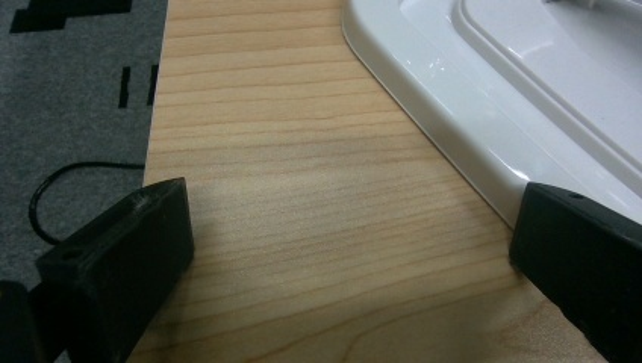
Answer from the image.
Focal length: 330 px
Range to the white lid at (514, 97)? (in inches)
4.7in from the camera.
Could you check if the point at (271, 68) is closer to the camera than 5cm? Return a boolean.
false
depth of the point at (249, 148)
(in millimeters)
The depth is 114mm.
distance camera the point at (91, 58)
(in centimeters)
The depth is 88.4cm.
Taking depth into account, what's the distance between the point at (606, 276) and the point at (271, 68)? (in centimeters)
About 11.7cm, straight-line.
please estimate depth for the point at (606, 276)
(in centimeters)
Roughly 6.1cm.
